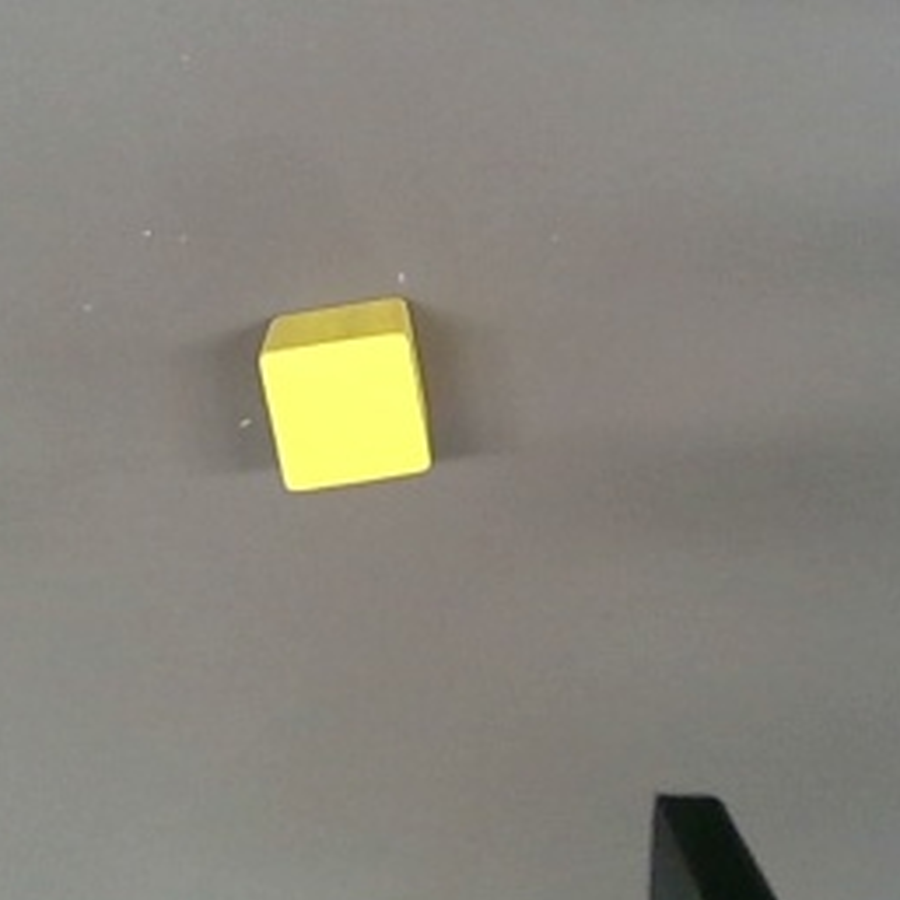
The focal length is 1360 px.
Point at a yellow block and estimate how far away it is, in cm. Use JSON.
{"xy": [341, 383], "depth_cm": 44.0}
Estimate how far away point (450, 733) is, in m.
0.535
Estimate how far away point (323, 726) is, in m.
0.535
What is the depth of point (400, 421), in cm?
44.3
